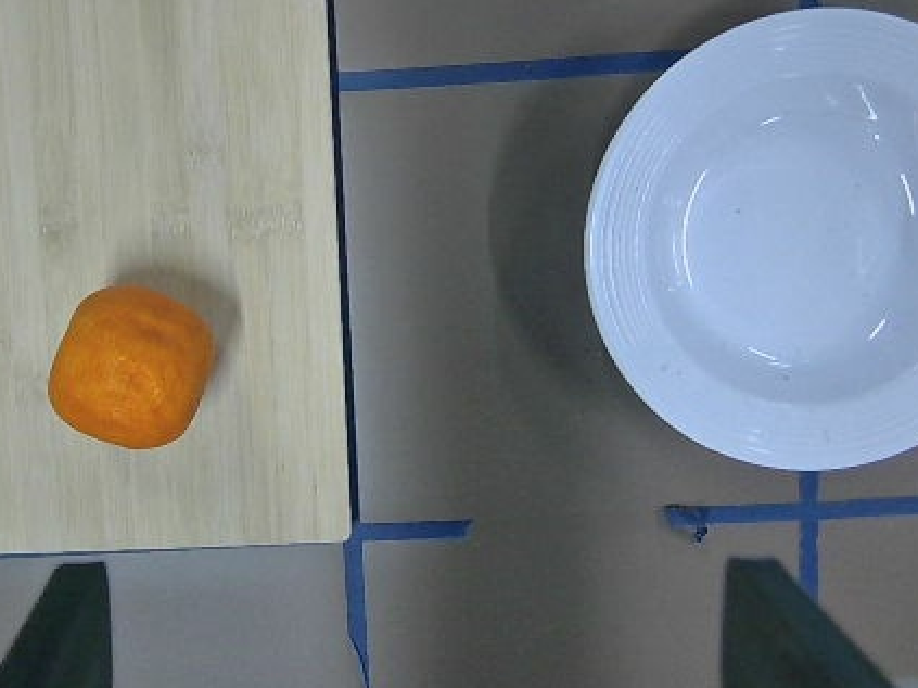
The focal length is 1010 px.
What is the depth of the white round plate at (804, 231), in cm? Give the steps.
Physical span ~ 22.0 cm
Opposite edges: (800, 11), (800, 467)
Apparent span = 467 - 11 = 456 px
Distance = focal length * physical span / apparent span = 1010 * 22.0 / 456 = 48.7 cm
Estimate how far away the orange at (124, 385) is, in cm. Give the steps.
Physical span ~ 7.0 cm
Opposite edges: (105, 438), (158, 294)
Apparent span = sqrt((158 - 105)**2 + (438 - 294)**2) = 153 px
Distance = focal length * physical span / apparent span = 1010 * 7.0 / 153 = 46.2 cm
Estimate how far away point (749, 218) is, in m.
0.50
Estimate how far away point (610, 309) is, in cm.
48.5
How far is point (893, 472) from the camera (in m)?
0.53
